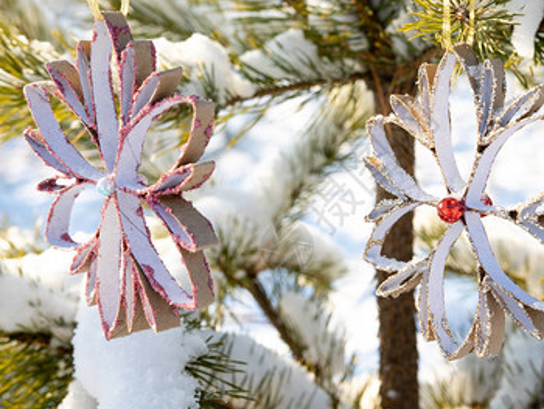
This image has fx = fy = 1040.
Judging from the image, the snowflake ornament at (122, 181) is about 0.126 m long.
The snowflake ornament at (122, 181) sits 0.420 m from the camera.
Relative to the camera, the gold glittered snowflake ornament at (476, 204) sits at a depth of 0.402 m.
